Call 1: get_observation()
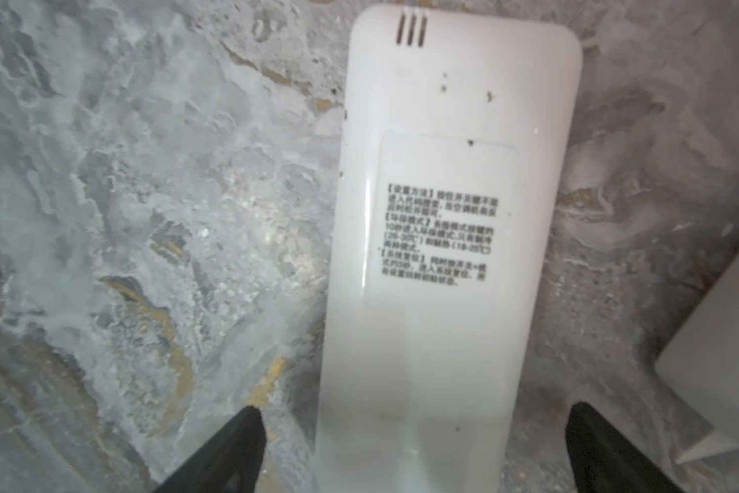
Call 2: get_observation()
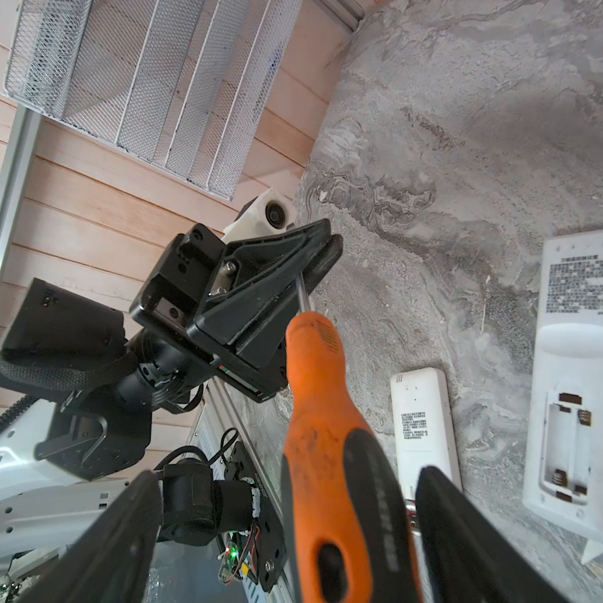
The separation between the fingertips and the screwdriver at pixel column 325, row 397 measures one inch.
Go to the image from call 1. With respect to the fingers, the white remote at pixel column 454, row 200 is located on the right.
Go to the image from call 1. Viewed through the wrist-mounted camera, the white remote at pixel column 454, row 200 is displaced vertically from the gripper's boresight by two inches up.
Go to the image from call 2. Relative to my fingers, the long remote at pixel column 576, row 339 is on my right.
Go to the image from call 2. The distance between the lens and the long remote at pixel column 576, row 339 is nine inches.
